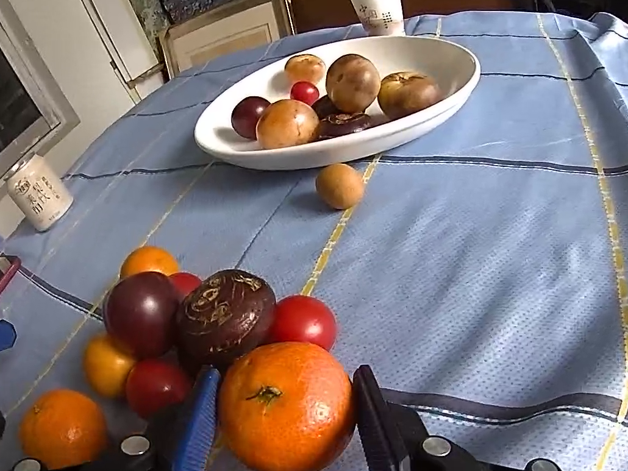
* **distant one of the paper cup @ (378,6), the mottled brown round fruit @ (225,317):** The paper cup.
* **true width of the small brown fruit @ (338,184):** 27 millimeters.
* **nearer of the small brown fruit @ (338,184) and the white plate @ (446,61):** The small brown fruit.
